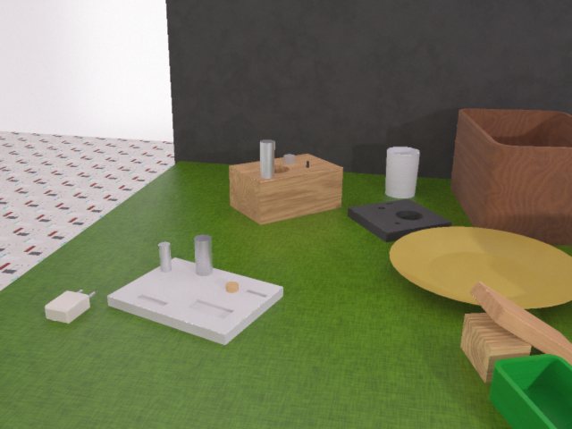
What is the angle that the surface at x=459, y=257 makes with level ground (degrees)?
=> 0 deg.
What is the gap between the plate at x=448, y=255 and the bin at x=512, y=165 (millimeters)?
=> 6 mm.
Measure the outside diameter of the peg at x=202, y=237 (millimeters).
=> 23 mm.
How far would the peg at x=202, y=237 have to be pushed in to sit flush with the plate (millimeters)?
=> 51 mm.
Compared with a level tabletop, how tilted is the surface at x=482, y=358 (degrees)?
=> 90 deg.
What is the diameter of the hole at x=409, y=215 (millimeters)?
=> 47 mm.
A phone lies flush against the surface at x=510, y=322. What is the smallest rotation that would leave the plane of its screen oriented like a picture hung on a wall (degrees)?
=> 0 deg.
